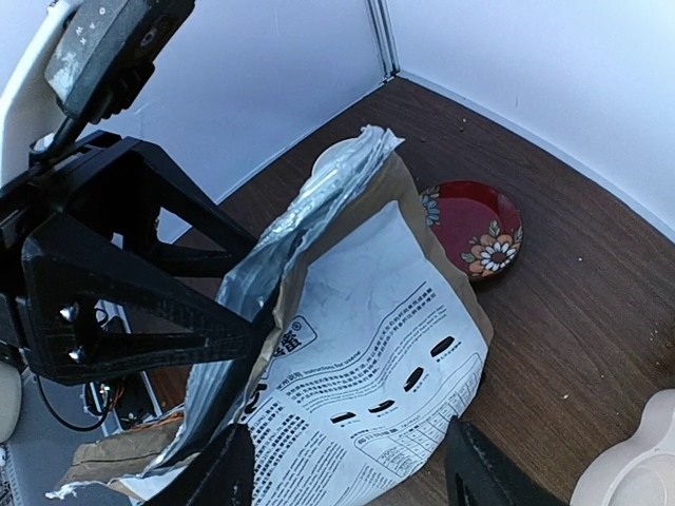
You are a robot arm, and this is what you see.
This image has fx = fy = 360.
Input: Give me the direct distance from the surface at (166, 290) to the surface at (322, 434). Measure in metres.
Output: I'd say 0.170 metres.
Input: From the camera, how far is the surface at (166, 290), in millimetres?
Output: I'd say 101 millimetres.
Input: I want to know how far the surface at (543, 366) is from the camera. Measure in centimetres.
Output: I'd say 35.1 centimetres.
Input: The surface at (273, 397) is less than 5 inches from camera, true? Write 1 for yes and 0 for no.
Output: 0
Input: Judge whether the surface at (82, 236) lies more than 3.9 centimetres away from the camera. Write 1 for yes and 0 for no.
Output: 1
